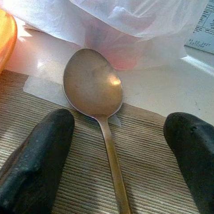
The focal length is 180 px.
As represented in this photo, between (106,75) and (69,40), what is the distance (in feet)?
0.11

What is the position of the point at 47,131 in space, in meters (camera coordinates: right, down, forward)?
(-0.024, 0.010, 0.071)

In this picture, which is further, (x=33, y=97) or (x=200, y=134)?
(x=33, y=97)

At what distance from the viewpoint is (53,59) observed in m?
0.14

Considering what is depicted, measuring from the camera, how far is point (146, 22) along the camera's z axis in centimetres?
10.0

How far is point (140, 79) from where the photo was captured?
14.7 cm

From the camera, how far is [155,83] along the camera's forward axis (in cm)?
14.8

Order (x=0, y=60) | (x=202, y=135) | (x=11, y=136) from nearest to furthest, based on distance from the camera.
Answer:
(x=202, y=135), (x=11, y=136), (x=0, y=60)

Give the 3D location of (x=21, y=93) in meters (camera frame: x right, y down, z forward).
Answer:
(-0.054, -0.009, 0.112)

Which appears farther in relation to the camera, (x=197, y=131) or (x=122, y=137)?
(x=122, y=137)

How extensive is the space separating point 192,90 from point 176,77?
0.02 metres

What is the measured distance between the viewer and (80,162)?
0.09 m

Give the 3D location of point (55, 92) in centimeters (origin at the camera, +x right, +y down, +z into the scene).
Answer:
(-3.4, -0.9, 11.7)

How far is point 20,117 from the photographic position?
0.10 m

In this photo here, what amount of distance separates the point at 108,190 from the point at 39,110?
2.34 inches

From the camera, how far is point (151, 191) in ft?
0.29

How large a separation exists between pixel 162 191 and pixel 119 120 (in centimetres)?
4.6

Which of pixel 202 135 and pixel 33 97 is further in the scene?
pixel 33 97

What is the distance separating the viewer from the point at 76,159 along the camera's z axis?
94mm

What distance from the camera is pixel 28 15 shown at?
0.340ft

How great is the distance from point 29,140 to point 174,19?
102 mm

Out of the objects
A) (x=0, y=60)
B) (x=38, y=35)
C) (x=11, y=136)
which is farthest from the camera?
(x=38, y=35)

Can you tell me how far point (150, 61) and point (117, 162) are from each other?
0.09 metres
